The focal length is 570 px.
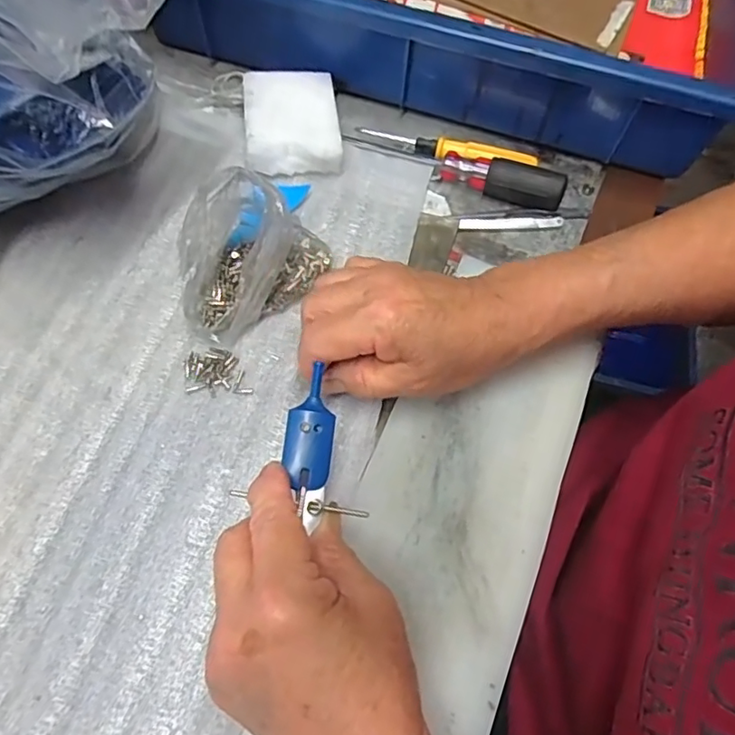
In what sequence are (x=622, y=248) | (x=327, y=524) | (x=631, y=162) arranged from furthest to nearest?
(x=631, y=162), (x=622, y=248), (x=327, y=524)

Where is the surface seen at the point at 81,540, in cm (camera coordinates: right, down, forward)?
(-13.3, 8.0, 26.3)

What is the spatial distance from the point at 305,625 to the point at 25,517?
0.16 meters

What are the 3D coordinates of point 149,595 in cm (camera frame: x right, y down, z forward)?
(-9.7, 10.2, 25.4)

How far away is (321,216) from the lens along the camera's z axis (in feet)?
1.17

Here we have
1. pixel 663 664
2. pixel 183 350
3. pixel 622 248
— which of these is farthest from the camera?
pixel 183 350

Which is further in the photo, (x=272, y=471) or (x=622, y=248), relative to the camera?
(x=622, y=248)

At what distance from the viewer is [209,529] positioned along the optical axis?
268mm

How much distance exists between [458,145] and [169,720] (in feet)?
1.18

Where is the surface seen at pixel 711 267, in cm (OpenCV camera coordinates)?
(16.6, -4.8, 27.3)

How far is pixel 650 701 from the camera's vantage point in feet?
0.66

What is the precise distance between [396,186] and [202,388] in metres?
0.18

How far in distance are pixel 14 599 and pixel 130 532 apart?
5.3cm

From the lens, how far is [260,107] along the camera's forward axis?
0.36 meters

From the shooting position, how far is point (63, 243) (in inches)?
13.21

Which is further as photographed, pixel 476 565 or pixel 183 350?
pixel 183 350

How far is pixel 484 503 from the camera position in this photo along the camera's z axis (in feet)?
0.91

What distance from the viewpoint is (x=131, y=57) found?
0.26 meters

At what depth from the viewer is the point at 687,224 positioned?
0.28 meters

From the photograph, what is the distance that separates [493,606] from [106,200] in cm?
31.7

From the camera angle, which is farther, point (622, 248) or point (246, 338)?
point (246, 338)

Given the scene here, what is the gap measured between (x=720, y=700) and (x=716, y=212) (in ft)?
0.73

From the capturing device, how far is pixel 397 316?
255 mm
